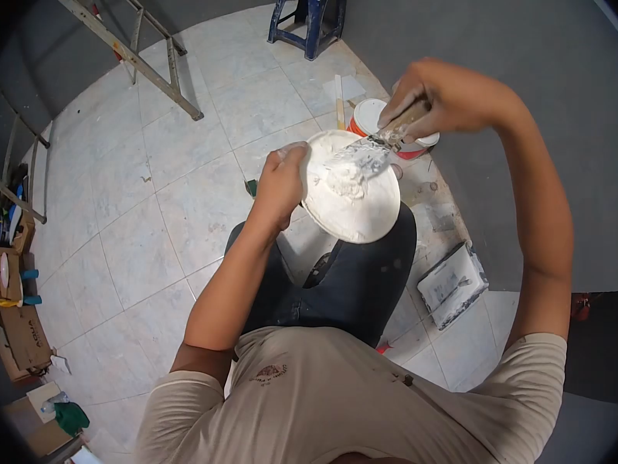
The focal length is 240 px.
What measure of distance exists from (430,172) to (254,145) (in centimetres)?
83.6

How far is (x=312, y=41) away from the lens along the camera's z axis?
0.920 m

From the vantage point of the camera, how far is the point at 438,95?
0.166m

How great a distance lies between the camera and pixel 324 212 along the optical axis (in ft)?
1.076

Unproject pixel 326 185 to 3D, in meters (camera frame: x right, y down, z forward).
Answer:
(0.024, -0.067, 0.337)

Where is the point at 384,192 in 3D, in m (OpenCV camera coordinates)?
(0.125, -0.065, 0.375)

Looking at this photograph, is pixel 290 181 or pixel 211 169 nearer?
pixel 290 181

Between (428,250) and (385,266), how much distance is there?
609 mm

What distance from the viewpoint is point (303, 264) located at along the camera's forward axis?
89.3 centimetres

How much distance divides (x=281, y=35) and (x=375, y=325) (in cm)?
138.8

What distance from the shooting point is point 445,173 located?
1.015 meters

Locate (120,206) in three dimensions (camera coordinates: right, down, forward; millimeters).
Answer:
(-877, -111, 839)

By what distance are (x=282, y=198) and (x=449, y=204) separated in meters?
1.016

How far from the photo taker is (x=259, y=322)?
0.548 m

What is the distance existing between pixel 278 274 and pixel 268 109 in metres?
0.760

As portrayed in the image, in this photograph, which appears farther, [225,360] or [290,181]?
[225,360]

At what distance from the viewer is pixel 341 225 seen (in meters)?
0.330

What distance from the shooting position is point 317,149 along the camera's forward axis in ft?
1.135

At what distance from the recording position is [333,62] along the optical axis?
1.047 meters

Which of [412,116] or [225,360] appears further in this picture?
[225,360]

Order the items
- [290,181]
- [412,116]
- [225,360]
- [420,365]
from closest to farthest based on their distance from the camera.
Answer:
1. [412,116]
2. [290,181]
3. [225,360]
4. [420,365]

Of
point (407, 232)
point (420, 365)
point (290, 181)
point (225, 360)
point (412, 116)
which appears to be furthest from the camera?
point (420, 365)

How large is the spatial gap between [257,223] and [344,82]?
1075 millimetres
